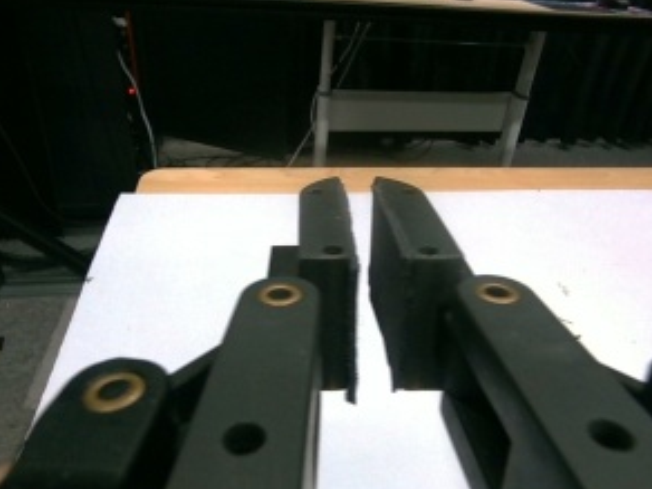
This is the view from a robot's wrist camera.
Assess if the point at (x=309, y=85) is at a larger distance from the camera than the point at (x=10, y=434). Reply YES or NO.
YES
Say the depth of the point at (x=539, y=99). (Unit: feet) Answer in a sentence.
The estimated depth of the point at (x=539, y=99) from the camera is 7.7 feet.
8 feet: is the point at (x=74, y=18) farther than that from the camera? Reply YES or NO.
NO
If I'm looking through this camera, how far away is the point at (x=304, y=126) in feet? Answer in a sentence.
The distance from the camera to the point at (x=304, y=126) comes out to 7.1 feet.
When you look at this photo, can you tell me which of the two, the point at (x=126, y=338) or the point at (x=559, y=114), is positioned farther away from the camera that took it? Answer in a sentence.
Of the point at (x=126, y=338) and the point at (x=559, y=114), the more distant from the viewpoint is the point at (x=559, y=114).
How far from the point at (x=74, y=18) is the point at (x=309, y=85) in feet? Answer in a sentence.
A straight line from the point at (x=309, y=85) to the point at (x=74, y=18) would be 3.4 feet long.
